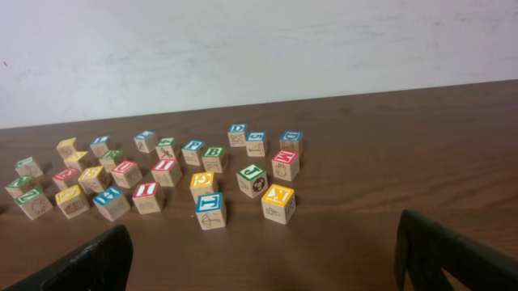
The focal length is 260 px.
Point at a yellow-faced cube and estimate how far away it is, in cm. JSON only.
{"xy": [70, 199], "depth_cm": 36.1}
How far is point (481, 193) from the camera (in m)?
0.304
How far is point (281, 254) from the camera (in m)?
0.276
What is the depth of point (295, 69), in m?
0.573
